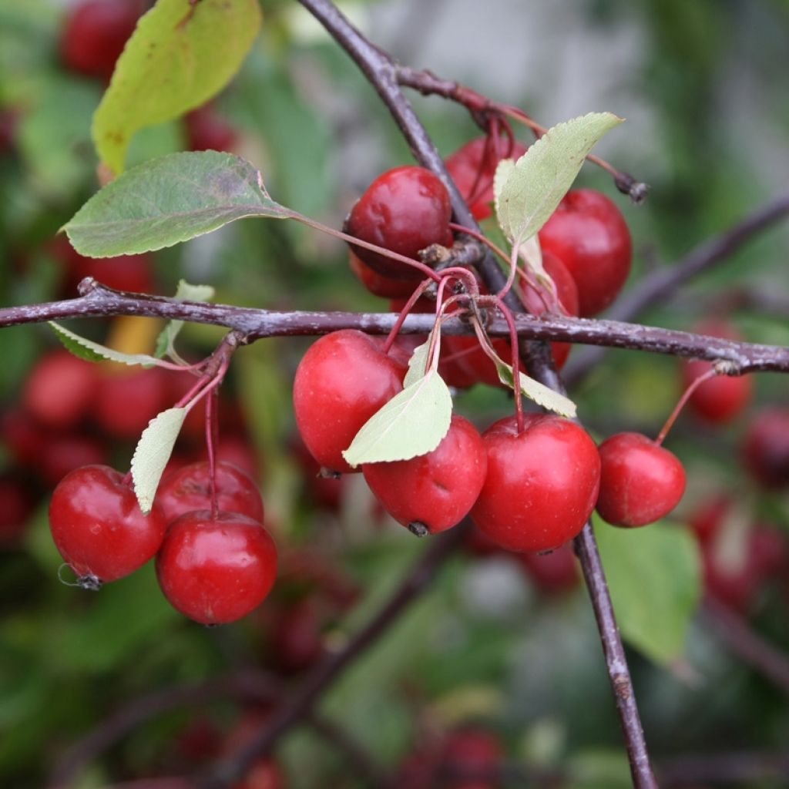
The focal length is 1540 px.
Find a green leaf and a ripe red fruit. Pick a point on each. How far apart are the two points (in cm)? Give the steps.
Green leaf: pixel (169, 204), depth ~ 29.8 cm
Ripe red fruit: pixel (340, 392), depth ~ 27.8 cm
Gap in the image plane ~ 5.0 cm
Depth gap = 29.8 - 27.8 = 2.0 cm
Total distance = sqrt(gap in the image plane**2 + depth gap**2) = sqrt(5.0**2 + 2.0**2) = 5.4 cm
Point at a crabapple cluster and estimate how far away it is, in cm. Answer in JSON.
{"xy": [512, 452], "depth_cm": 28.6}
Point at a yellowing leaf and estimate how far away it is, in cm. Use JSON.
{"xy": [545, 173], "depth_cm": 29.6}
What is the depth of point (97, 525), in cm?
29.2
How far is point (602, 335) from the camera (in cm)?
28.9
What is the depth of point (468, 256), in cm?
30.2
